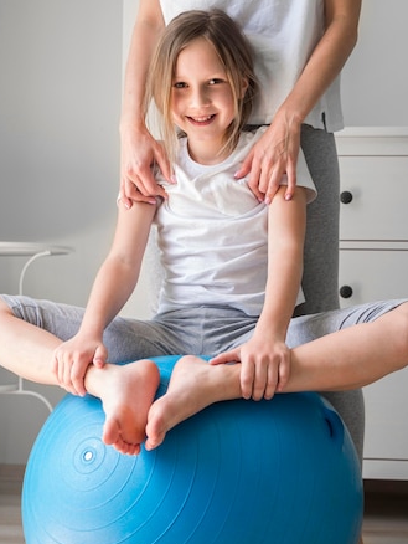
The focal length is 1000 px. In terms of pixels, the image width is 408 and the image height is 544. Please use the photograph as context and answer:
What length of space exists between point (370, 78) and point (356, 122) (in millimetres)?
139

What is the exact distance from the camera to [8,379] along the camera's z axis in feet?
10.4

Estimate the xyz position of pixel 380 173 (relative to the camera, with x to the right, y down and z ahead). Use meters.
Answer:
(0.44, -0.25, 2.50)

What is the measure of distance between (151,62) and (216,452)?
2.54 feet

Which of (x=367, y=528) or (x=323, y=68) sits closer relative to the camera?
(x=323, y=68)

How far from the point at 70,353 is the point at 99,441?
0.15 m

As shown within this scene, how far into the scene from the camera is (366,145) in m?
2.51

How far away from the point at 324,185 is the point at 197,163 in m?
0.24

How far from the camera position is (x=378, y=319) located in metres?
1.53

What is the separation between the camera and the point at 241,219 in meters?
1.73

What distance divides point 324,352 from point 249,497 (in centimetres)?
26

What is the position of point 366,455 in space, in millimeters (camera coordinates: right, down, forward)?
(404, 455, 2498)

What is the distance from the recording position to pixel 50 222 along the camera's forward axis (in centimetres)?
316

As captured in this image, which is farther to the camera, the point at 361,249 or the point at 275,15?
the point at 361,249

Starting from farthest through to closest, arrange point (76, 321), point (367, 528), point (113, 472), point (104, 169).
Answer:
point (104, 169)
point (367, 528)
point (76, 321)
point (113, 472)

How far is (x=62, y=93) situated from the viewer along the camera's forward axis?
3.18 m

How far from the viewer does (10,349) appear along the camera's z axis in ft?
5.16

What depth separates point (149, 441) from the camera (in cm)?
136

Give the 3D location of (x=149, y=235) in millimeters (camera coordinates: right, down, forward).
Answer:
(-100, -67, 1838)

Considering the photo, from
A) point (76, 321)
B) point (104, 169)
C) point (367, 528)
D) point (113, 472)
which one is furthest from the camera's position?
point (104, 169)

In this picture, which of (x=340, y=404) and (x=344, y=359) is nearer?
(x=344, y=359)

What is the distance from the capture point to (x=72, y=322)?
1.70m

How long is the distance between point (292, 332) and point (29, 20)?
6.22 ft
